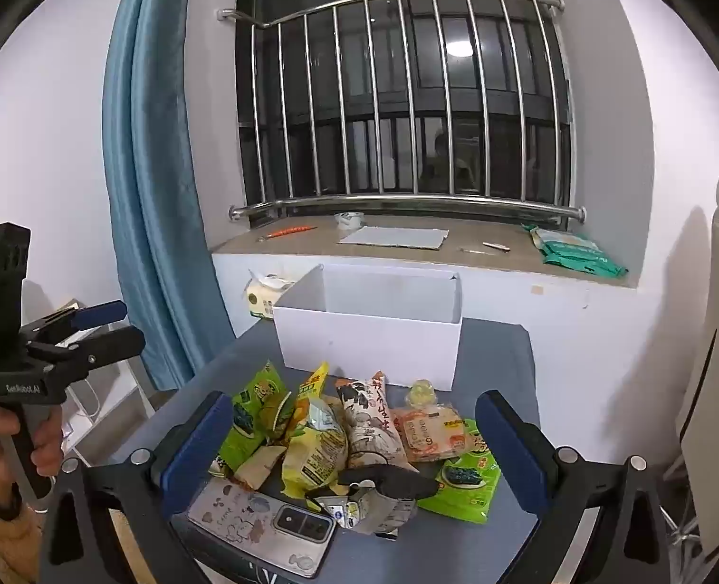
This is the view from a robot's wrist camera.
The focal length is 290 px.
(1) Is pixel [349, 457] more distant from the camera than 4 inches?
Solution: yep
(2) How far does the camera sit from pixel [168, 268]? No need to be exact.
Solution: 67 centimeters
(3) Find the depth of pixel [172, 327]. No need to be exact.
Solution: 76 centimeters
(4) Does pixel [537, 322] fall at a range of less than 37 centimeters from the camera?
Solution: nope
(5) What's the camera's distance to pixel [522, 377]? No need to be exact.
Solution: 42 centimeters
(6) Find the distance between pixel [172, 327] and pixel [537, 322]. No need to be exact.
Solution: 99 centimeters
